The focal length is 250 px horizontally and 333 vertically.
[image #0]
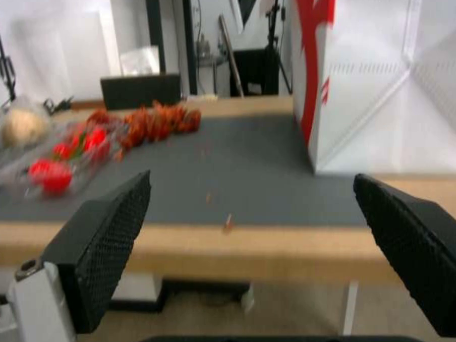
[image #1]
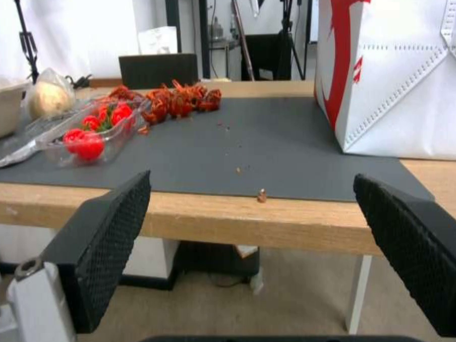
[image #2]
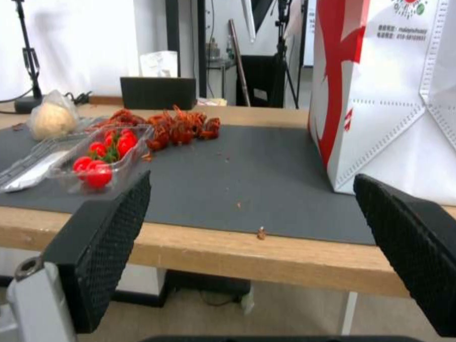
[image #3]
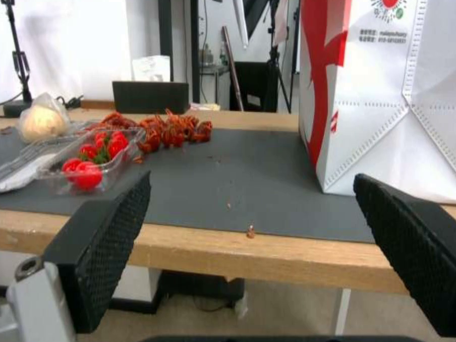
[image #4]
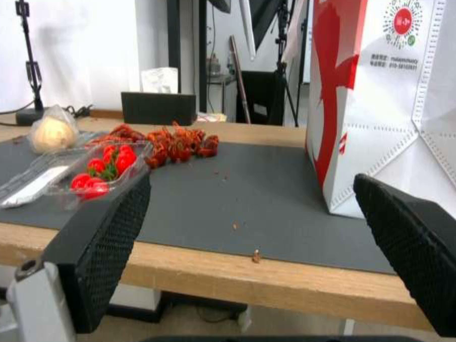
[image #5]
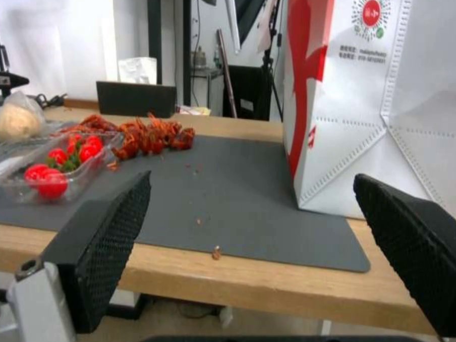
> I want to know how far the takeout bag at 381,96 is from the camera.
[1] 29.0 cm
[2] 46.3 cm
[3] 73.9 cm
1
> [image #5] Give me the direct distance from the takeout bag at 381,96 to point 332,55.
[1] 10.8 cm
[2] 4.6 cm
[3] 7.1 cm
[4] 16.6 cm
3
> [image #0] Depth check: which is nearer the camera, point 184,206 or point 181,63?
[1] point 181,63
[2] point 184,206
2
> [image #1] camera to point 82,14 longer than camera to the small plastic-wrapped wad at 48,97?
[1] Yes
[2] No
1
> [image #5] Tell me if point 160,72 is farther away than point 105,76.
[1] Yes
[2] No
1
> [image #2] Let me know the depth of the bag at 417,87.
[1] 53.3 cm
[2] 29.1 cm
2
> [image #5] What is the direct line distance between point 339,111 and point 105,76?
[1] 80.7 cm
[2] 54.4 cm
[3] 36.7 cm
1
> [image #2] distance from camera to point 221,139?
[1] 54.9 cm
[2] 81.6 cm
1
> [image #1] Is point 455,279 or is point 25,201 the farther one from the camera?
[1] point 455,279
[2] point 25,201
2
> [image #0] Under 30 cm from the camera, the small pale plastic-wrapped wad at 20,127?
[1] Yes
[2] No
2
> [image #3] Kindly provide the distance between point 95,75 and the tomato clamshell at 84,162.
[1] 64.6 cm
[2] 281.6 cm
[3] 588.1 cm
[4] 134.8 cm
1
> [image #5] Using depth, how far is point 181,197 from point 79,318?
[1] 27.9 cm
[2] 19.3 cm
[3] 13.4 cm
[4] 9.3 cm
1
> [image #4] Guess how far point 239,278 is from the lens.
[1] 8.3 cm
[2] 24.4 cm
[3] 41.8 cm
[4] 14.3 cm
2
